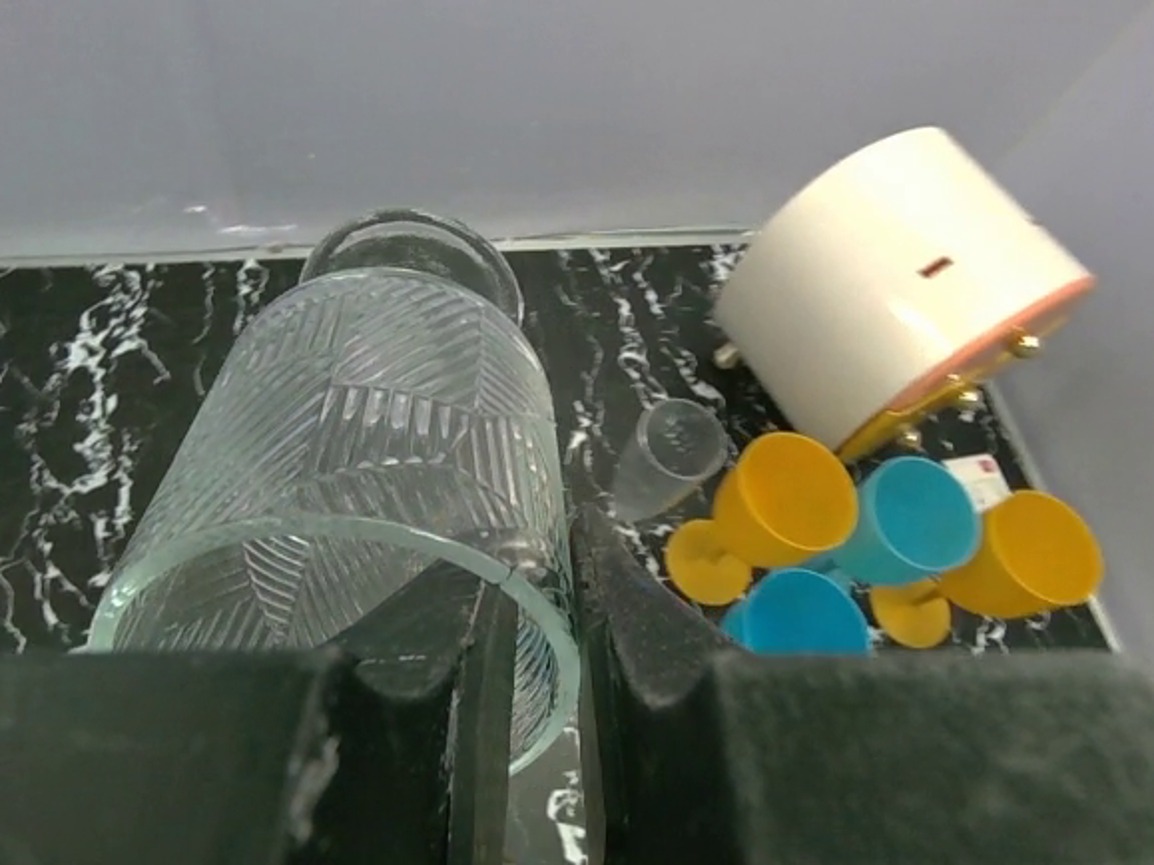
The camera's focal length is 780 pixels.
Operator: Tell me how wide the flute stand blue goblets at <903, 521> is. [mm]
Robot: 84 mm
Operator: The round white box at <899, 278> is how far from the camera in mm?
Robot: 540 mm
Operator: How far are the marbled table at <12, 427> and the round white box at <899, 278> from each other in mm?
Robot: 669 mm
